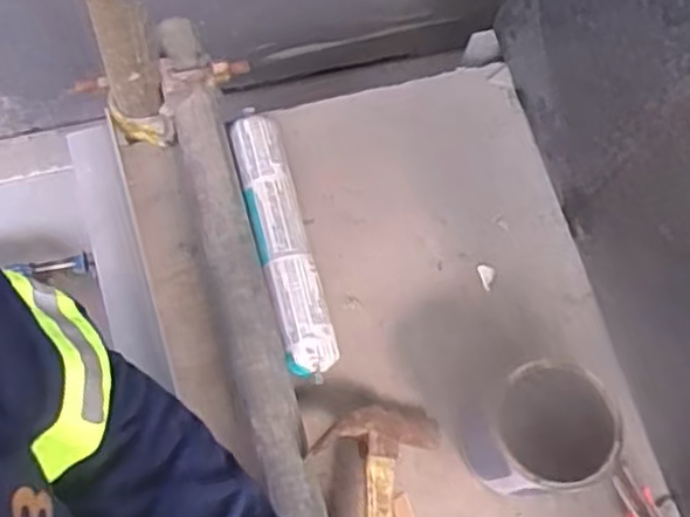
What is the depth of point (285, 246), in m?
0.774
